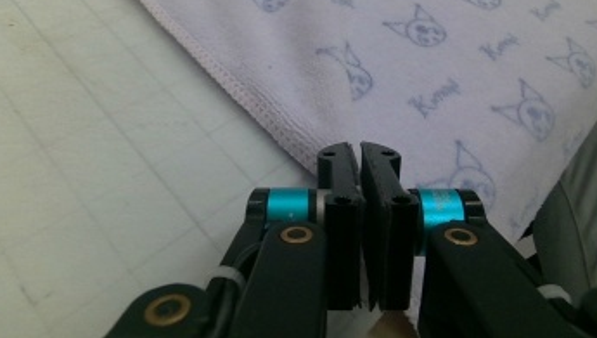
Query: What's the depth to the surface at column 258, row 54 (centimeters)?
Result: 14.6
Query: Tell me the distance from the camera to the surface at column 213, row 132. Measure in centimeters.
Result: 12.5
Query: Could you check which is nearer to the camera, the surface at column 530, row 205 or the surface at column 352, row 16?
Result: surface at column 530, row 205
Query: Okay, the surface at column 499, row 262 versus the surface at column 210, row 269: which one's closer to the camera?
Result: surface at column 499, row 262
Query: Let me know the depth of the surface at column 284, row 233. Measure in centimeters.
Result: 7.1
